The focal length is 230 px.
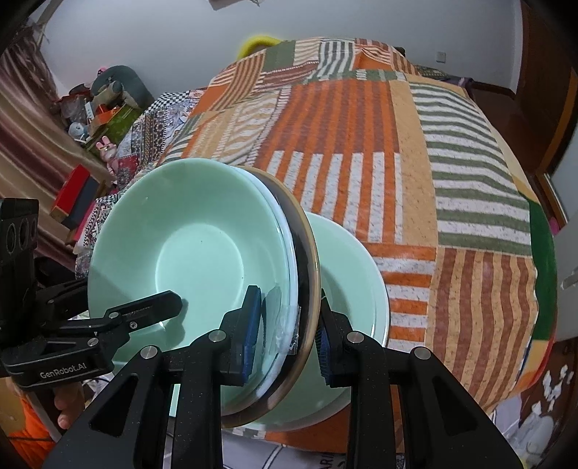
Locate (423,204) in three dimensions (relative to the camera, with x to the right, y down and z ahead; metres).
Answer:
(0.112, -0.025, 0.164)

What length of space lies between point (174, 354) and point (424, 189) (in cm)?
20.6

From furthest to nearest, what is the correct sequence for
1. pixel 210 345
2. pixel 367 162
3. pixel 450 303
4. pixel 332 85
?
1. pixel 332 85
2. pixel 367 162
3. pixel 450 303
4. pixel 210 345

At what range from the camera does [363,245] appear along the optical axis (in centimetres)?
15.7

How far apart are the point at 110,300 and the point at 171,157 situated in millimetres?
326

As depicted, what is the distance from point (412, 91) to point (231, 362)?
1.142 feet

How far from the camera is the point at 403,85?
24.0 centimetres

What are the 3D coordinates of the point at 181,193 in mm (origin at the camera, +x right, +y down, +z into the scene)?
(-66, -26, 126)

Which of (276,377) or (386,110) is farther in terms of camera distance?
(386,110)

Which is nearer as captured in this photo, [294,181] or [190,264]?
[190,264]

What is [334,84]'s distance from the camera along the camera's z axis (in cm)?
27.6

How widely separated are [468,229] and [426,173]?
65 mm

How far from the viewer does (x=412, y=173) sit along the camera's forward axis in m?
0.18

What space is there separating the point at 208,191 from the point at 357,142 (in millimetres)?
170

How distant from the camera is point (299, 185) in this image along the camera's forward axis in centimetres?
21.7

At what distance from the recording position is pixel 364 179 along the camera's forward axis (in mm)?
195

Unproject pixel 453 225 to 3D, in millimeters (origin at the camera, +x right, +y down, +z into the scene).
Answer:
(133, -8, 147)

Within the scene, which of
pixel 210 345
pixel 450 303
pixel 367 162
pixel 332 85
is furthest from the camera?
pixel 332 85

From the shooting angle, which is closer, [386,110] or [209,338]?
[209,338]

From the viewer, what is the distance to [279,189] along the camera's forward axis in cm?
11.3

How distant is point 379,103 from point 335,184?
143 millimetres

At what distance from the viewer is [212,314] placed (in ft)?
0.41

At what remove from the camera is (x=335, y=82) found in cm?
27.8
